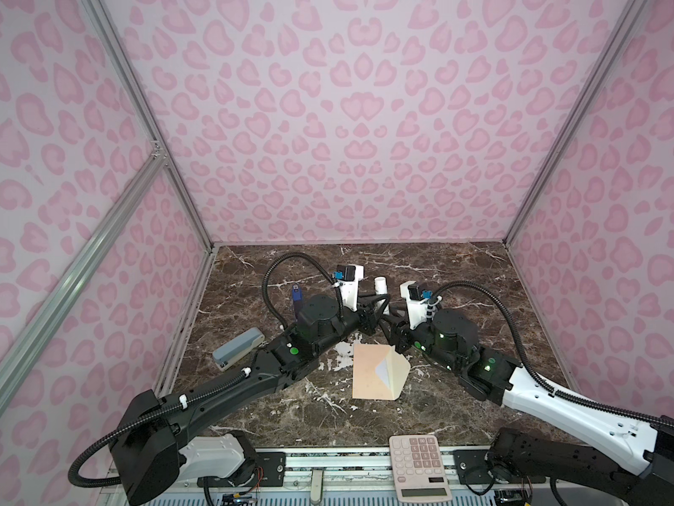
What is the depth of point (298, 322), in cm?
55.5
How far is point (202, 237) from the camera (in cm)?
121.4
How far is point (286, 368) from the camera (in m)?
0.531
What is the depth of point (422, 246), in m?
1.220
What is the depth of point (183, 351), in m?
0.959
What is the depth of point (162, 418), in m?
0.442
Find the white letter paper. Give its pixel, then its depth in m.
(381, 369), 0.902 m
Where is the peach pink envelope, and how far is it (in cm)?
(379, 373), 90.2 cm
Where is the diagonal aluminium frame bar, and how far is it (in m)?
(97, 248), 0.681 m
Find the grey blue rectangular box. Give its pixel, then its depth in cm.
(224, 356), 87.7 cm
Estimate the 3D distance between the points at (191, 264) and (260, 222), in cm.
29.5
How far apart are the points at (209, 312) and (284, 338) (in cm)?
55.8
